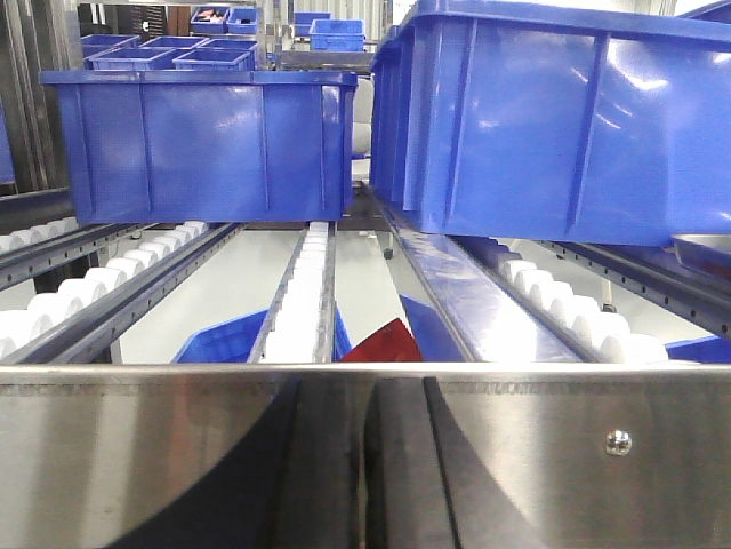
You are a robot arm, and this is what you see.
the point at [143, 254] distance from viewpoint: 50.4 cm
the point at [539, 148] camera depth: 44.5 cm
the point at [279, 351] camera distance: 25.9 cm
